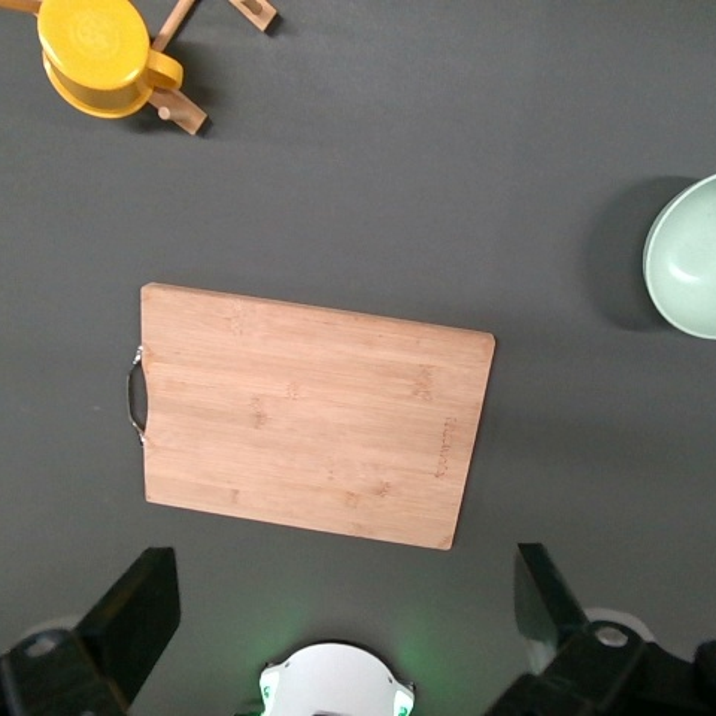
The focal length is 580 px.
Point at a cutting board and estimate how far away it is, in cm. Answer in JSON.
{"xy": [299, 416], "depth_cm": 56.5}
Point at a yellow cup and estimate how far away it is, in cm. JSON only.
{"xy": [103, 66], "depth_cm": 38.5}
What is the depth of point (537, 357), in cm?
54.1
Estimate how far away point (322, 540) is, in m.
0.628
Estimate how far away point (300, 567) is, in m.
0.643
